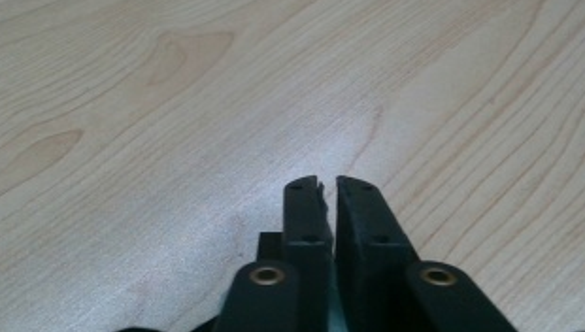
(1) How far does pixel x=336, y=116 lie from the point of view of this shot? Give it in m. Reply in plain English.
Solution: The depth of pixel x=336, y=116 is 0.147 m.
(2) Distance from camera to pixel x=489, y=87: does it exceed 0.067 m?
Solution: Yes
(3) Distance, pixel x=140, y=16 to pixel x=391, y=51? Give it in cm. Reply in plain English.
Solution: The Euclidean distance from pixel x=140, y=16 to pixel x=391, y=51 measures 10.0 cm.
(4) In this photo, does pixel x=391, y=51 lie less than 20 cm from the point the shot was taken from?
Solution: Yes
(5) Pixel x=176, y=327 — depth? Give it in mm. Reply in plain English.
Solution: Seen from the camera, pixel x=176, y=327 lies at a depth of 108 mm.
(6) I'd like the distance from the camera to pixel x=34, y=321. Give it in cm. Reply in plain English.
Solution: The camera sees pixel x=34, y=321 at a depth of 10.6 cm.
